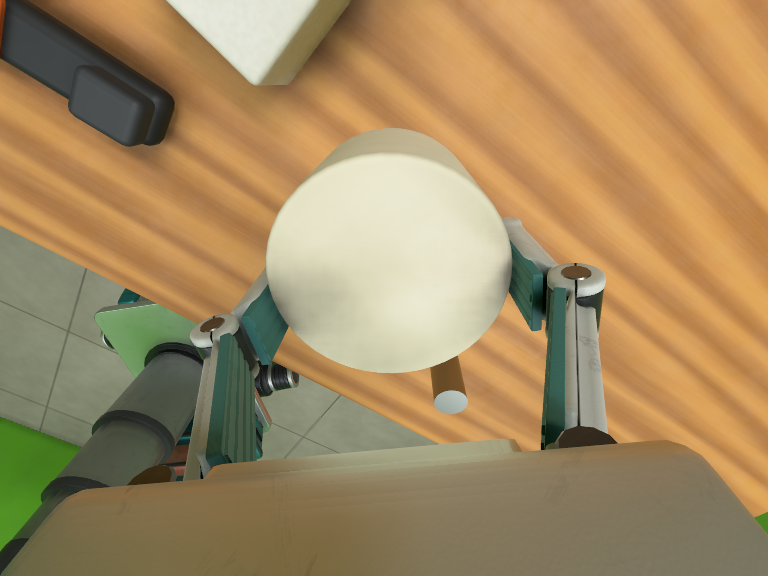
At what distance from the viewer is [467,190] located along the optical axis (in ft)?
0.41

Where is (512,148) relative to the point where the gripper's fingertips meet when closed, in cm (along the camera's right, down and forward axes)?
(12.3, -12.9, 18.2)

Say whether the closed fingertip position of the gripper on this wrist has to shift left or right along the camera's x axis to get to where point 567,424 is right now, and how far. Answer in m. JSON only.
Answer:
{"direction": "right", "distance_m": 0.034}

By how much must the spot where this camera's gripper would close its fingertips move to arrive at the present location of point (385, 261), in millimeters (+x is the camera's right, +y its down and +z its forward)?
(-3, -2, -36)

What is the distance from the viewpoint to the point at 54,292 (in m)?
1.51

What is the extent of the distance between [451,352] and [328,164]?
0.09 m

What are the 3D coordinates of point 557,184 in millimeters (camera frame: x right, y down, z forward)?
(179, -107, 370)

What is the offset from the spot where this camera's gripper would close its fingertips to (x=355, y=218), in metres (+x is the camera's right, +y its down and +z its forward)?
(-0.014, -0.016, -0.044)

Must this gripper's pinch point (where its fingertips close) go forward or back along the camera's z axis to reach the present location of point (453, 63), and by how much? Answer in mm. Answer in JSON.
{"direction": "forward", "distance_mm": 148}

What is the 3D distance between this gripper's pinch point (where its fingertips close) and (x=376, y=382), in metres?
0.37

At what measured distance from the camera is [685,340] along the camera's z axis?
1.513 feet

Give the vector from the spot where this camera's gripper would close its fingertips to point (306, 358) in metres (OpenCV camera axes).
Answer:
(-0.111, 0.106, 0.326)

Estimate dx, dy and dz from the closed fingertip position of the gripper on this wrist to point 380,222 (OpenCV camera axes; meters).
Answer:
(-0.005, -0.015, -0.044)

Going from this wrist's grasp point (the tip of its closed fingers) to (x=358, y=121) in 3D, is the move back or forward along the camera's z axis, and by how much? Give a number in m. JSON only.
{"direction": "forward", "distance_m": 0.174}

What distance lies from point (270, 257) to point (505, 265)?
3.61 inches

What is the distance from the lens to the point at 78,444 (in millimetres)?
2023

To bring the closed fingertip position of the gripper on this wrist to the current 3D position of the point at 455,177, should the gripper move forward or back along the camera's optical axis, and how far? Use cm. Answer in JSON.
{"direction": "back", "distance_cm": 4.8}

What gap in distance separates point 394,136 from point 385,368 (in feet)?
0.34

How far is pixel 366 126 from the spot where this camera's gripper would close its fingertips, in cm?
23.1

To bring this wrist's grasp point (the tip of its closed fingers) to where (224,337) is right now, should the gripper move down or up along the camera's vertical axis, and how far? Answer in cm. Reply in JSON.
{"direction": "down", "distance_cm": 2.6}
